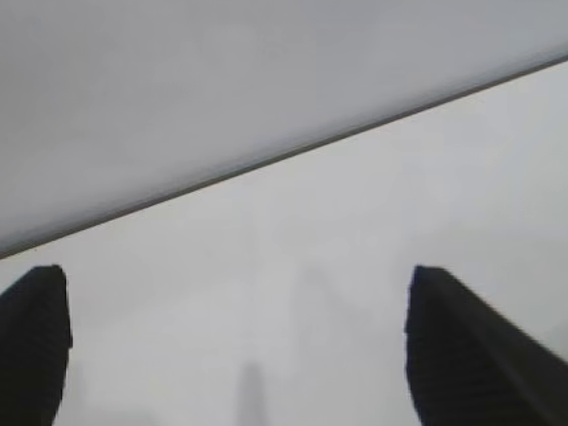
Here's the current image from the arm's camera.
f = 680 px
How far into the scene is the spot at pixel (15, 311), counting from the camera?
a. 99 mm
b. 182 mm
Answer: a
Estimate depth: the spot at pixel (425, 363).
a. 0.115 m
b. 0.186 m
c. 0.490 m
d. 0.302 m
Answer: a
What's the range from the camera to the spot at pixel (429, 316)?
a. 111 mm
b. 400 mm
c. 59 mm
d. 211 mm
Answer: a
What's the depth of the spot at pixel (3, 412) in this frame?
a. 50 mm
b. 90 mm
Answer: b
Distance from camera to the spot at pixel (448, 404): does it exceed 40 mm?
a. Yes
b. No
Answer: a
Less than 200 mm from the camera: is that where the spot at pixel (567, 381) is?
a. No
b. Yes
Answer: b
